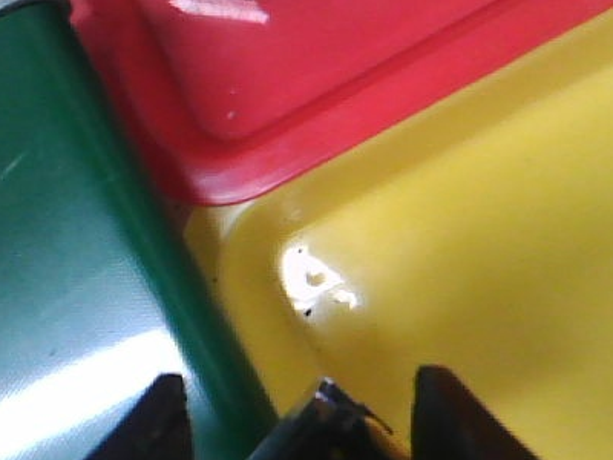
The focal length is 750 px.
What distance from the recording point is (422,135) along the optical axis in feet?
0.739

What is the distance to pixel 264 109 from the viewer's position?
0.781 feet

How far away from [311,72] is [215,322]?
9.6 cm

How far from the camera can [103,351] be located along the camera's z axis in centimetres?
17.6

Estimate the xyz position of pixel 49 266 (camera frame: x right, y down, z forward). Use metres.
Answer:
(-0.061, 0.008, 0.178)

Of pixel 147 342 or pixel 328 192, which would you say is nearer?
pixel 147 342

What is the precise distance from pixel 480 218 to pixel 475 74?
1.82 inches

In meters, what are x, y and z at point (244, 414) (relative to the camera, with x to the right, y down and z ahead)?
(-0.014, 0.043, 0.174)

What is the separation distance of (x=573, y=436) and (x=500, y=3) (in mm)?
134

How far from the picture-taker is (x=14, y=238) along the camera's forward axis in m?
0.179

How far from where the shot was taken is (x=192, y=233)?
0.218 metres

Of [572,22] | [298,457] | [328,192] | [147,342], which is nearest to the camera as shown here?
[298,457]

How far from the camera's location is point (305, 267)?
0.236 m

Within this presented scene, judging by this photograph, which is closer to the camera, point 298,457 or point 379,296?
point 298,457

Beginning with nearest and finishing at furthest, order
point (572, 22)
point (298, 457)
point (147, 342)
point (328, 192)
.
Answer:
point (298, 457), point (147, 342), point (572, 22), point (328, 192)

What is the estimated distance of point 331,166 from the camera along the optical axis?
22.5 cm

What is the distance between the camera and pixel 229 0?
0.793 feet

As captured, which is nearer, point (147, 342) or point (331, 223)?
point (147, 342)

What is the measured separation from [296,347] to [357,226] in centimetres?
4.2

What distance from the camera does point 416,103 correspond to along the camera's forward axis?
0.688ft

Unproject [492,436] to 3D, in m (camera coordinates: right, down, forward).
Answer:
(0.023, 0.025, 0.092)

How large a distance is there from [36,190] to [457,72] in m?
0.116

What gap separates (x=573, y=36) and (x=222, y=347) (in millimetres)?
137
